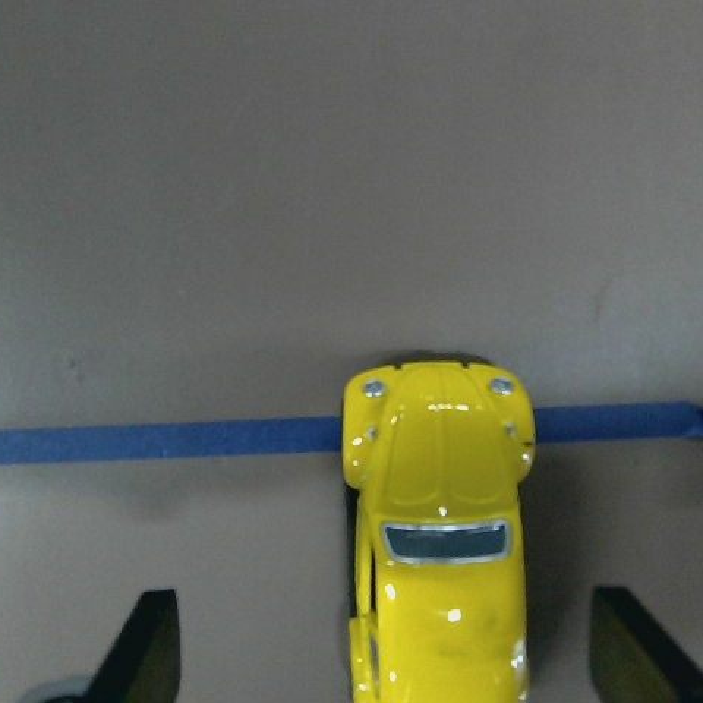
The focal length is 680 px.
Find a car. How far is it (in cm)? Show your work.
Pixel: (440, 432)
Opposite edges: (352, 531), (522, 531)
Size in the image = 522 − 352 = 170 px
Real size ≈ 4.3 cm
Distance = focal length × real size ÷ size in the image = 680 × 4.3 ÷ 170 = 17.2 cm
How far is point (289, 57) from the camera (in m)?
0.175
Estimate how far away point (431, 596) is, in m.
0.158
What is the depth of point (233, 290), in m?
0.184
